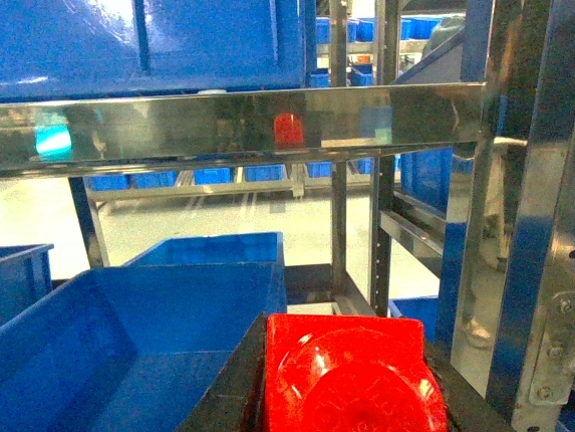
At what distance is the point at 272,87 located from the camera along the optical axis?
316 mm

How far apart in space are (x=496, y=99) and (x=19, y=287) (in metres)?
1.100

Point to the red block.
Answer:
(347,392)

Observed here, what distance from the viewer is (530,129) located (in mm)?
279

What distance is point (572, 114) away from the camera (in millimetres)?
283

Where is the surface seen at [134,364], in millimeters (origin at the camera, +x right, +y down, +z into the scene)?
(-256, 250, 668)

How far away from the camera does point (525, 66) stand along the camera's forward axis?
26.5 cm

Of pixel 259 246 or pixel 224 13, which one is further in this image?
pixel 259 246

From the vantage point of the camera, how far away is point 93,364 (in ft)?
2.135

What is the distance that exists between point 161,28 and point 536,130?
0.281 m

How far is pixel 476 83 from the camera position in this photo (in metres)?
0.267

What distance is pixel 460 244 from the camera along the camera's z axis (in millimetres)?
316

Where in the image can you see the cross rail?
(219, 126)

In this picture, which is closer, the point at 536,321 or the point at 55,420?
the point at 536,321

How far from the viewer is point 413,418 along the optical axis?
0.204ft

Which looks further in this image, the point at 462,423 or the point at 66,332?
the point at 66,332

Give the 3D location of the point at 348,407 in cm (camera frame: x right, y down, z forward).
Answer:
(1.0, 3.1, 6.4)

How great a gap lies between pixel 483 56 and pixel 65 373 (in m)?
0.637
